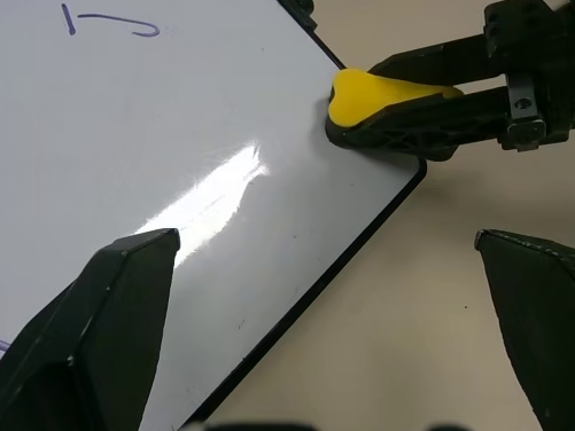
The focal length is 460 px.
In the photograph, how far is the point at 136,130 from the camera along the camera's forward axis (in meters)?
0.186

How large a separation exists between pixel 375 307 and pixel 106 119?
0.139m

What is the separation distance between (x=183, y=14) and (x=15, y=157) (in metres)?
0.115

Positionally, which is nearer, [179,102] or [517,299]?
[517,299]

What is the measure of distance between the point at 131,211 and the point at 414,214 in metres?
0.146

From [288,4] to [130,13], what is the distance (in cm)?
9.6

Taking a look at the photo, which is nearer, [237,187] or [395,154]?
[237,187]

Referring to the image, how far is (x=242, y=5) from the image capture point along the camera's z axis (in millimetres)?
250

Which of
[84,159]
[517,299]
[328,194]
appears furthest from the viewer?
[328,194]

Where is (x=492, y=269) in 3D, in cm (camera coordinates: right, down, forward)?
(4.5, 1.2, 9.9)

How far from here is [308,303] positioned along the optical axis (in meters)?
0.191

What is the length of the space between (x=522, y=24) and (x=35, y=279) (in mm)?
207

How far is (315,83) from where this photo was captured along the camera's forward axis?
0.247 metres

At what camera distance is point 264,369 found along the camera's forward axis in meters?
0.180

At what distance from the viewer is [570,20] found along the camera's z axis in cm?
17.1

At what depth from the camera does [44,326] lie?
64 mm

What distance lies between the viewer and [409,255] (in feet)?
0.730

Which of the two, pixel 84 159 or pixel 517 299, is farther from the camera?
pixel 84 159

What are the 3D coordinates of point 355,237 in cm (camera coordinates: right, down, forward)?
(3.2, 1.1, 21.4)

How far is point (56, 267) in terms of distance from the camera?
5.89 inches

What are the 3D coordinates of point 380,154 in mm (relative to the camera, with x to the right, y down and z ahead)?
(50, -33, 243)

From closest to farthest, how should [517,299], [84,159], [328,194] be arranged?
[517,299] < [84,159] < [328,194]

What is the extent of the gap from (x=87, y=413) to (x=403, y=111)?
180 mm
